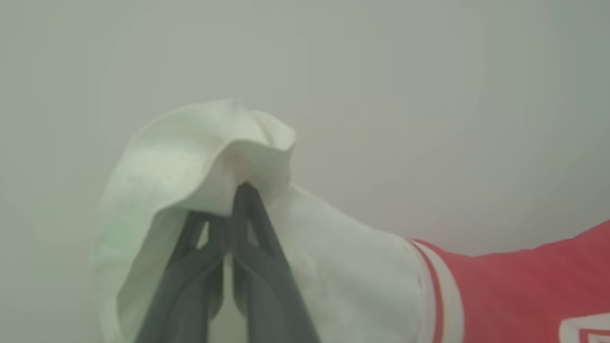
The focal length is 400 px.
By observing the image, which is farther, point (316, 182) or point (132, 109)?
point (316, 182)

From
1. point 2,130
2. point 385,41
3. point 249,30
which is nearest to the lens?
point 2,130

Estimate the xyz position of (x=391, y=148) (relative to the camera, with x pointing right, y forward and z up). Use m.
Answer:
(0.068, 0.336, 0.019)

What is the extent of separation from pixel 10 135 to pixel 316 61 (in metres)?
0.22

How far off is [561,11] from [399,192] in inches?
10.33

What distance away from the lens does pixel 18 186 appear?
0.779 ft

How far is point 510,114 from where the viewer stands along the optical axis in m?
0.42

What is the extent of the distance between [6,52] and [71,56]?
0.131 ft

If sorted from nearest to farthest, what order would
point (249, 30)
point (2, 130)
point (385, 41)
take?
point (2, 130) < point (249, 30) < point (385, 41)

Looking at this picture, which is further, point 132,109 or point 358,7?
point 358,7

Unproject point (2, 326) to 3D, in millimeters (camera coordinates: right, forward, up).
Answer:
(-205, 242, -107)

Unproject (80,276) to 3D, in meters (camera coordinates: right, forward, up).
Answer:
(-0.155, 0.258, -0.074)

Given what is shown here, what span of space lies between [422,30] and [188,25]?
0.19 metres

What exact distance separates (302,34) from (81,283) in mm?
239

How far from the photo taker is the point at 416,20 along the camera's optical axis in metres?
0.34

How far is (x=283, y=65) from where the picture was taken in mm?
296

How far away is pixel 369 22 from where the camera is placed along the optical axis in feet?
1.04

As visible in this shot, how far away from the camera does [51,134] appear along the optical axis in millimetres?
242

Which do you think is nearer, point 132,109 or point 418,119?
point 132,109

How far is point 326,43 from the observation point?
0.31 m

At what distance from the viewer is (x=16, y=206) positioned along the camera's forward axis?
0.24 m

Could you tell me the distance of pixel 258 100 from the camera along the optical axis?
0.958 ft
